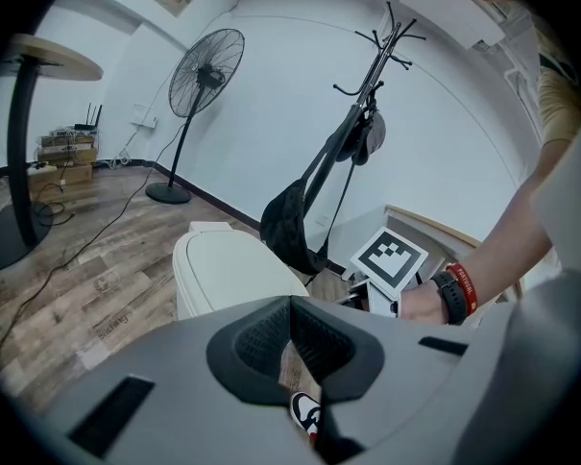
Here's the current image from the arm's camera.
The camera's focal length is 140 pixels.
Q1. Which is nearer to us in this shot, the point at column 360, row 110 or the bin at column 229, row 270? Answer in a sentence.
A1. Between the point at column 360, row 110 and the bin at column 229, row 270, the lens is nearest to the bin at column 229, row 270.

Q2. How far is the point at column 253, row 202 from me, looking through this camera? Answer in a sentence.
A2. The point at column 253, row 202 lies at roughly 1353 millimeters from the camera.

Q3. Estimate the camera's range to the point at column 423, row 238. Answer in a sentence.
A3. The scene depth at the point at column 423, row 238 is 837 millimeters.

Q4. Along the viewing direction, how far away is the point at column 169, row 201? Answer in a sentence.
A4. Looking through the camera, the point at column 169, row 201 is about 1048 millimeters away.

